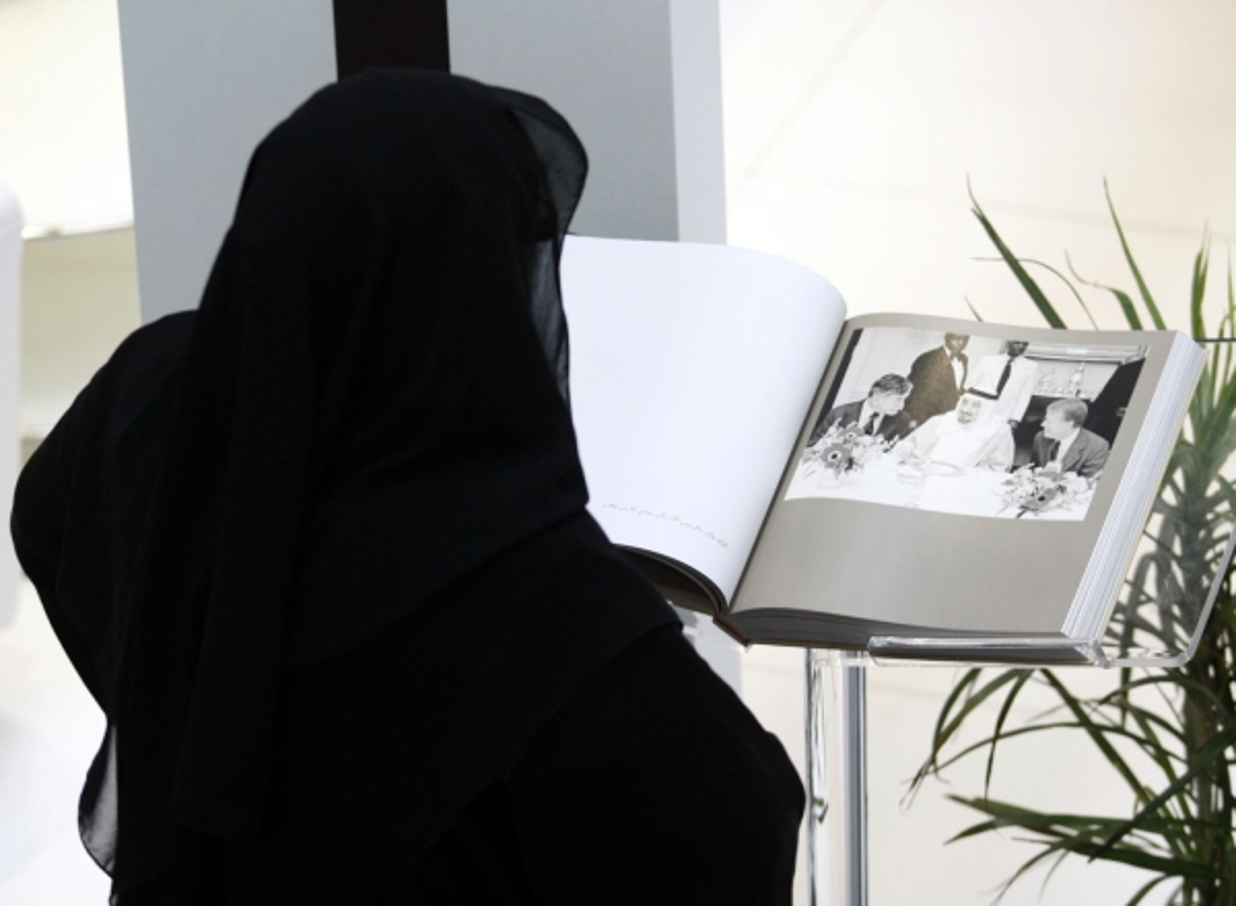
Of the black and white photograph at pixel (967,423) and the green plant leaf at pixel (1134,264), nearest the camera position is the black and white photograph.
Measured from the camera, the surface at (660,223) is 8.9 ft away.
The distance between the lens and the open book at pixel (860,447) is 6.9 ft.
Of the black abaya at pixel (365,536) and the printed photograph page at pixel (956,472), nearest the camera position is the black abaya.
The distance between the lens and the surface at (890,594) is 6.5 ft.
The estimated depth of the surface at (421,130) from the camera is 5.4 ft.
